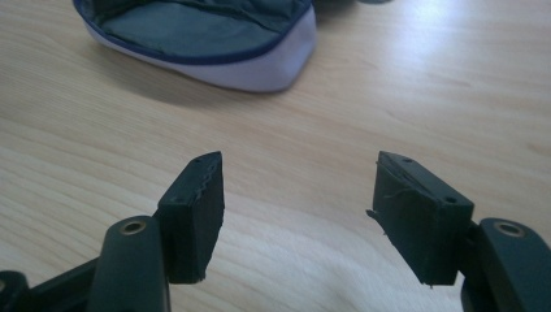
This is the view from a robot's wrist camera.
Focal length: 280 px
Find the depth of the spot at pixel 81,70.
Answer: 26.2 cm
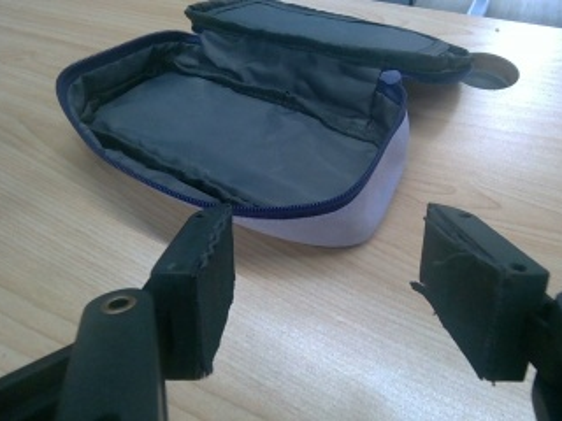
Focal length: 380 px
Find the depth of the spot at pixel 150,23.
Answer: 37.5 cm
